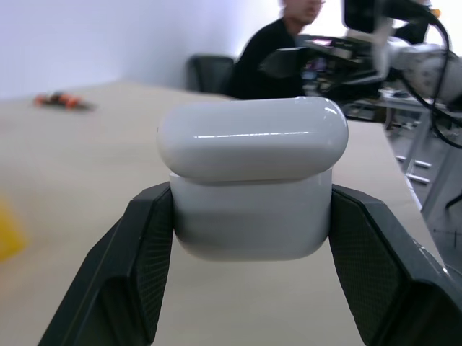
Judging by the image, how wide do you think the small glossy white rounded case is in centimetres? Return JSON. -> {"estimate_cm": 5}
